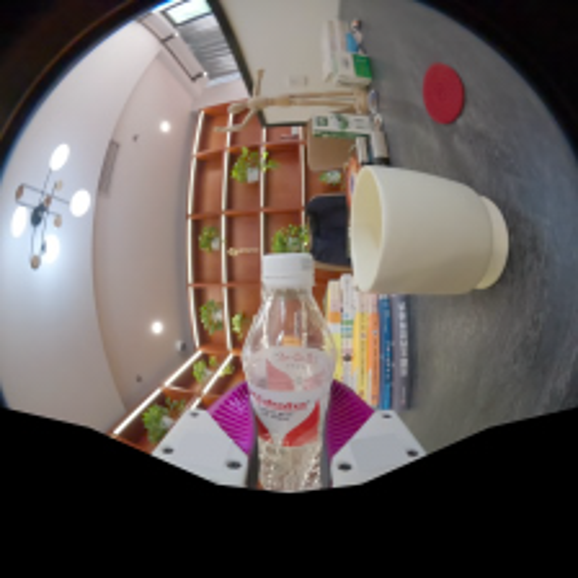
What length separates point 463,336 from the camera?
162 mm

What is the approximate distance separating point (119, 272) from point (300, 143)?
2193 mm

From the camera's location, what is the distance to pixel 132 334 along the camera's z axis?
1.632 meters

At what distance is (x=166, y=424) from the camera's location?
1204 millimetres

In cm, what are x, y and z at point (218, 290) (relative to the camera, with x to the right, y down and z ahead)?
(-84.4, 2.3, 256.1)

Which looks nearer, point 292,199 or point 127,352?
point 127,352

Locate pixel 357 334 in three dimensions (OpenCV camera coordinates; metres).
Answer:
(0.107, 0.073, 0.343)

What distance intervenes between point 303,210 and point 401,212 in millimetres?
2263

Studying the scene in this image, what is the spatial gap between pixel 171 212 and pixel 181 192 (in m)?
0.342

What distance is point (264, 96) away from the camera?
0.374 metres

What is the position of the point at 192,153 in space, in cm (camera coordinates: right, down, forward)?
(-118.7, -163.6, 218.8)

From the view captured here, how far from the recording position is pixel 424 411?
21.0 centimetres

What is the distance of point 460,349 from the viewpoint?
164 millimetres

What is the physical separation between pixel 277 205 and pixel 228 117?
1.490m

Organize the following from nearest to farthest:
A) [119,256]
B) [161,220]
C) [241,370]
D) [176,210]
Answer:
1. [119,256]
2. [161,220]
3. [176,210]
4. [241,370]

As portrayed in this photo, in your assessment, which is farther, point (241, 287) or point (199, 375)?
point (241, 287)

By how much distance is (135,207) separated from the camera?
159.4cm

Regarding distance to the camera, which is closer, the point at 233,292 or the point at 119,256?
the point at 119,256

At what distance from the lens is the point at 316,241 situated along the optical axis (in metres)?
1.032

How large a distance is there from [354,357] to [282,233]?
6.586ft

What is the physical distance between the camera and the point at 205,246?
7.699 ft

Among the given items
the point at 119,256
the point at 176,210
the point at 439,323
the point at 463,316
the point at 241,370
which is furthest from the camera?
the point at 241,370

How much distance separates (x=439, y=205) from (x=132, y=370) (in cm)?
224.8
